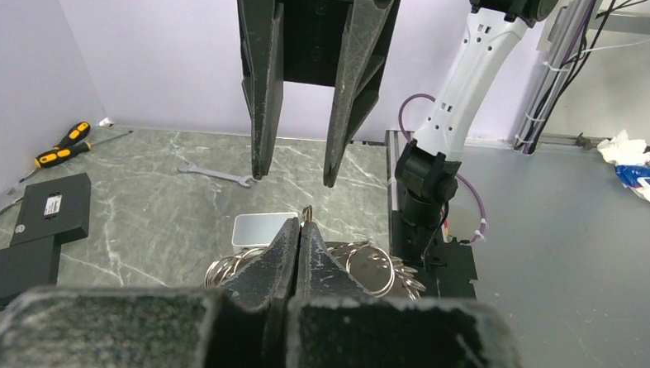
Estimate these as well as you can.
pixel <192, 205> rearward offset from pixel <647, 351> - 7.4 in.
camera-to-pixel <646, 121> distance - 31.7 in.
depth reading for pixel <335, 136> - 5.9 in.
pixel <570, 127> depth value - 32.8 in.
measured depth of pixel <533, 98> - 29.0 in.
pixel <647, 351> / pixel <335, 136> distance - 21.7 in.
pixel <570, 127> / pixel <192, 205> distance - 33.5 in.
